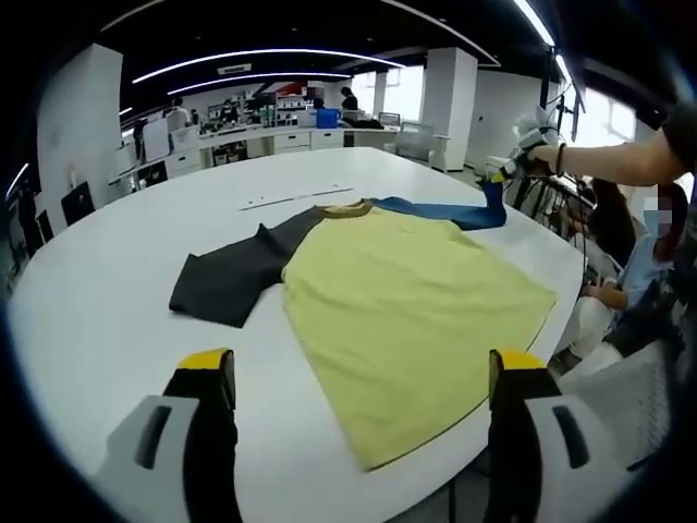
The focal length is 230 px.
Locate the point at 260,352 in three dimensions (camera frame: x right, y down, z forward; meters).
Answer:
(-0.101, 0.097, 0.208)

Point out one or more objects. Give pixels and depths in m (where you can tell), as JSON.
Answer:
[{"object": "dark grey sleeve", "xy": [233, 279], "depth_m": 0.279}, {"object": "thin white paper strip", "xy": [294, 196], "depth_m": 0.545}, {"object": "blue sleeve", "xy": [447, 213], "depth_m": 0.500}, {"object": "white table", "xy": [98, 317]}]

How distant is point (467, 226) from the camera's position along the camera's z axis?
1.479 ft

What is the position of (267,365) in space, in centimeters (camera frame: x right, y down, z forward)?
(-9.0, 10.6, 19.7)

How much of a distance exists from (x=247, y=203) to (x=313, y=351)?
1.453ft

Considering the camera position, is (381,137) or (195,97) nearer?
(381,137)

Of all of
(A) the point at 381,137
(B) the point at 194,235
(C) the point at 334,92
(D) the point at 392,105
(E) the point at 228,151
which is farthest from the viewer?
(C) the point at 334,92

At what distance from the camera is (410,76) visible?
3957mm

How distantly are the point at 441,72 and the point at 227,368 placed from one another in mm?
4892

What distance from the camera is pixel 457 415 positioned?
0.525ft

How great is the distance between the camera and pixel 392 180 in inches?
26.91

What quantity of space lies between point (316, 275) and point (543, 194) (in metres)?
1.874

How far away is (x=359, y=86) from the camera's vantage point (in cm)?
526.5

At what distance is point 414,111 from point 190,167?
4.488m

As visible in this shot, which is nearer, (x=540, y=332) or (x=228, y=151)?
(x=540, y=332)

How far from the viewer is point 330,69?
478.5 centimetres

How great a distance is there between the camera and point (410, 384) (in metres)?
0.188

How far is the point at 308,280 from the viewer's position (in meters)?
0.291
